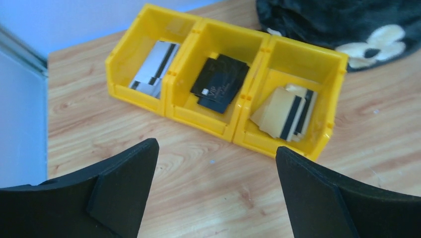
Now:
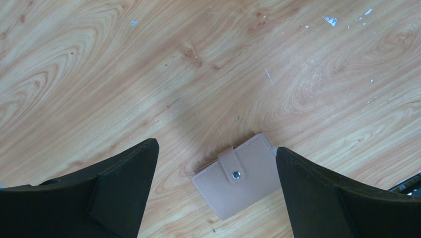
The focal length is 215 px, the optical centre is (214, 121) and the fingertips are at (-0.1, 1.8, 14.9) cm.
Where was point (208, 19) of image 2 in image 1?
[265, 175]
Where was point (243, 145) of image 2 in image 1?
out of view
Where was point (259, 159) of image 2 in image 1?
out of view
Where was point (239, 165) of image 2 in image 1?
out of view
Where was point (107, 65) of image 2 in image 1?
[181, 184]
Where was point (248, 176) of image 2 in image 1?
out of view
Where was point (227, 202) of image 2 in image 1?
out of view
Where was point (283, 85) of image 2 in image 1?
out of view
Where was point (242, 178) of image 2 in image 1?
out of view
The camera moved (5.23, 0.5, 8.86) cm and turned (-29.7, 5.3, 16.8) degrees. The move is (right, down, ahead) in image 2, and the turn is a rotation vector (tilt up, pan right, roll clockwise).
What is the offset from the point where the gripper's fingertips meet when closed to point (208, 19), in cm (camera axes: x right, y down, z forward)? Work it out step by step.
Same point in image 1: (265, 175)
Lens distortion: small
With the camera's turn undone = (265, 175) rotated by (29.7, -5.3, -16.8) degrees = (242, 48)
Disparity in x = 242 - 208 = 34 px
Pixels from centre = 242 - 214 = 28 px
Depth = (focal length × move right - pixels from centre × move ahead) / disparity = (215 × 5.23 - 28 × 8.86) / 34 = (1124.45 - 248.08) / 34 = 876.37 / 34 = 25.8 cm
Right of the camera ≈ -0.7 cm
Down from the camera ≈ -12.4 cm
Offset = (right, down, depth) - fingertips = (-0.7, -12.4, 25.8) - (-0.1, 1.8, 14.9) = (-0.6, -14.2, 10.9) cm
Would the fingertips close on that exact spot? no
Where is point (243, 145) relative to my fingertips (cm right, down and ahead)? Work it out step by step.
Same point in image 1: out of view, so can't triangulate
Depth ≈ 25.6 cm
Right of the camera = (x - centre x) × depth / focal length = (243 - 214) × 25.6 / 215 = 3.5 cm
Down from the camera = (y - centre y) × depth / focal length = (145 - 121) × 25.6 / 215 = 2.9 cm
Offset = (right, down, depth) - fingertips = (3.5, 2.9, 25.6) - (-0.1, 1.8, 14.9) = (3.6, 1.1, 10.7) cm
Would the fingertips close on that exact spot? no
